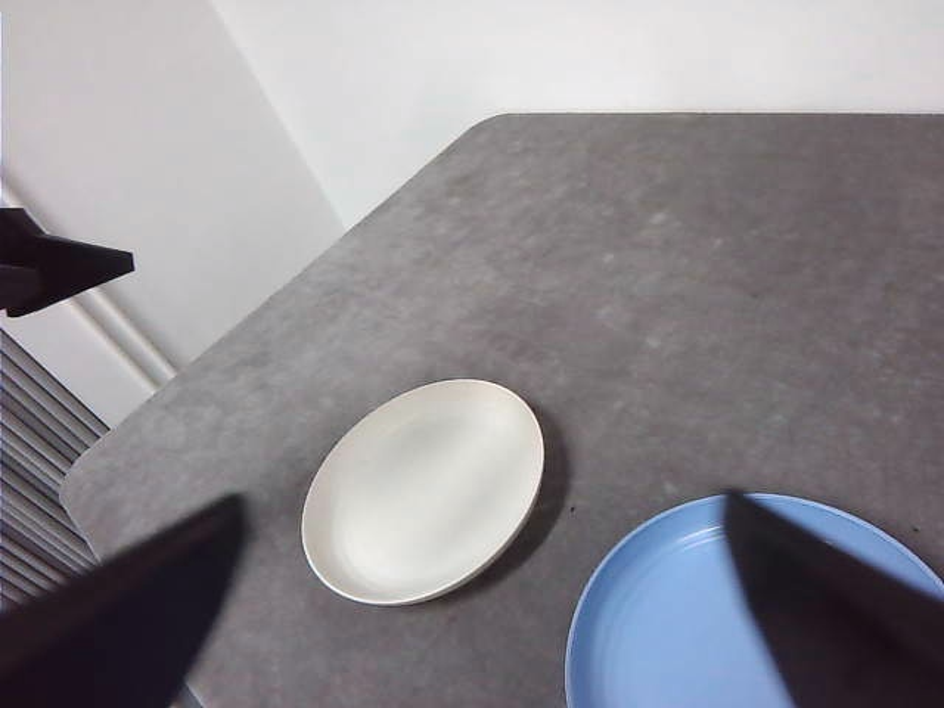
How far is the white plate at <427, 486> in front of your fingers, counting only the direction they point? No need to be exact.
35 centimeters
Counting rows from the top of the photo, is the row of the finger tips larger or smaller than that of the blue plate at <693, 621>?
smaller
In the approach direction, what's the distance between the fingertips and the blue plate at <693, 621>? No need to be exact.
19 centimeters
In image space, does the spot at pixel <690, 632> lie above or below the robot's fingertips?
below
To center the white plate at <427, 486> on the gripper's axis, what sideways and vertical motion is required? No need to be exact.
5 centimeters left, 22 centimeters down
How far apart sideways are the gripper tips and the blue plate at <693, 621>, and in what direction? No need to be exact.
12 centimeters right
